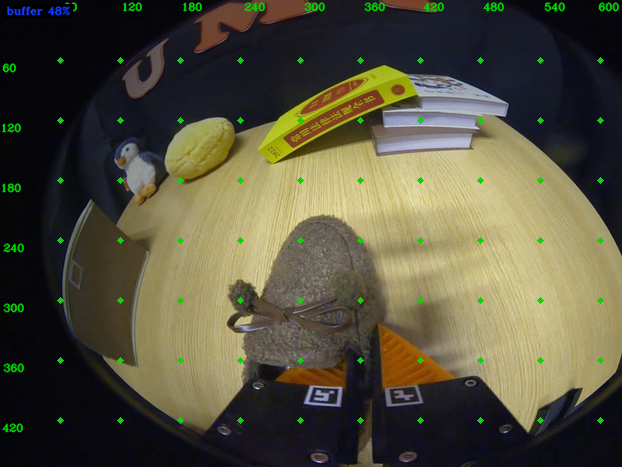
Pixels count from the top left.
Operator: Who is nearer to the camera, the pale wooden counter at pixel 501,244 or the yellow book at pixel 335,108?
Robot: The pale wooden counter.
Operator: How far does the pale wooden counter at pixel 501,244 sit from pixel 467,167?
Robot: 0.138 m.
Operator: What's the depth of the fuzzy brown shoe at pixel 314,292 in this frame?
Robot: 0.131 m.
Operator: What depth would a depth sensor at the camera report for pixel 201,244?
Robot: 0.296 m.
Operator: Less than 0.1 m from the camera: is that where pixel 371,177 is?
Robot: No.
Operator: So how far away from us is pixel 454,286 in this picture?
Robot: 0.149 m.
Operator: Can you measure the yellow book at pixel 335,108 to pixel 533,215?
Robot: 0.301 m.
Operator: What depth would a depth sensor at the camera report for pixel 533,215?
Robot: 0.152 m.
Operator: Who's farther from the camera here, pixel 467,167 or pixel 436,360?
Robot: Pixel 467,167.
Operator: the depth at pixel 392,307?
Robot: 0.160 m.
